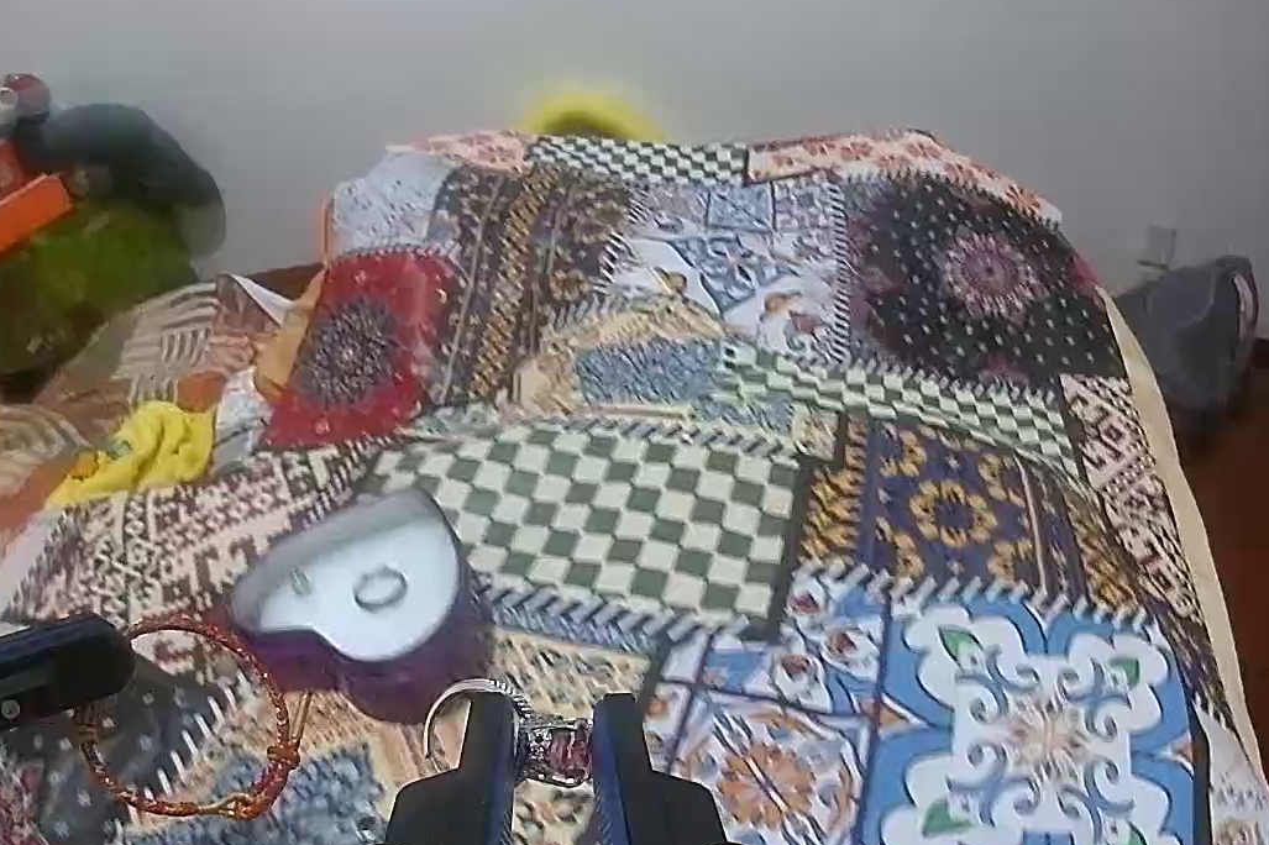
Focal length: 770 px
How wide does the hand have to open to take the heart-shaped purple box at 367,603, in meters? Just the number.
0.091
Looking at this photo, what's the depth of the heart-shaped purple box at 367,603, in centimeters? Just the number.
29.4
